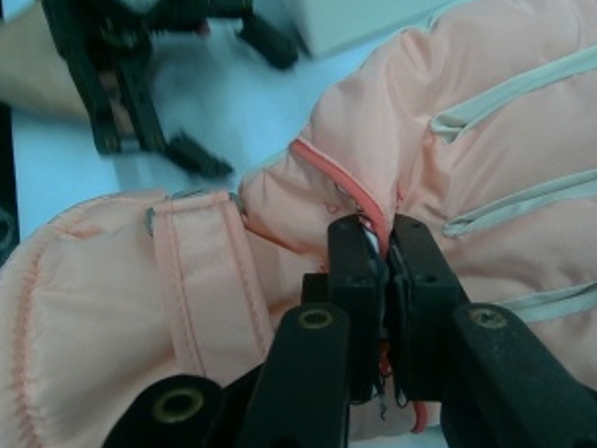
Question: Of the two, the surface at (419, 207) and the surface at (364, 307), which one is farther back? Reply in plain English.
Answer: It's the surface at (419, 207).

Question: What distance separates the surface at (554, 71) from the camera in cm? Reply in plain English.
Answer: 13.8 cm or so.

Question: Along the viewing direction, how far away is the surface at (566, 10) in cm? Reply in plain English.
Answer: Maybe 13.8 cm.

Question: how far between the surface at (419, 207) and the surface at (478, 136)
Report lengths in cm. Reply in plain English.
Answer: Around 3.1 cm, point to point.

